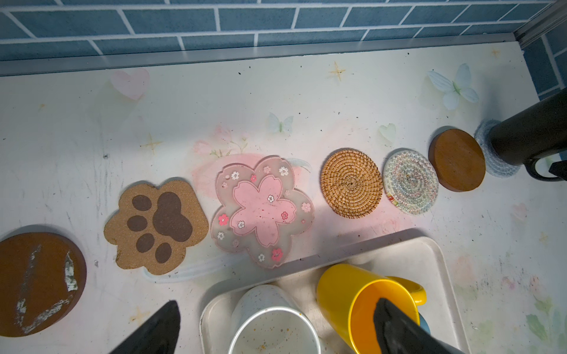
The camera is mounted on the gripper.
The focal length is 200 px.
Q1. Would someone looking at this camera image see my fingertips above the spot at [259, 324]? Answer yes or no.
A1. Yes

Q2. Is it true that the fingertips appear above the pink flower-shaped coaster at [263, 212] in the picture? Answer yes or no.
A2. No

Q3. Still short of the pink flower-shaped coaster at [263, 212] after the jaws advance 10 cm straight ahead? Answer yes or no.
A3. Yes

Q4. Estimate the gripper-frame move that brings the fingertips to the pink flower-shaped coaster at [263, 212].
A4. Left: 2.1 cm, down: 7.8 cm and forward: 18.8 cm

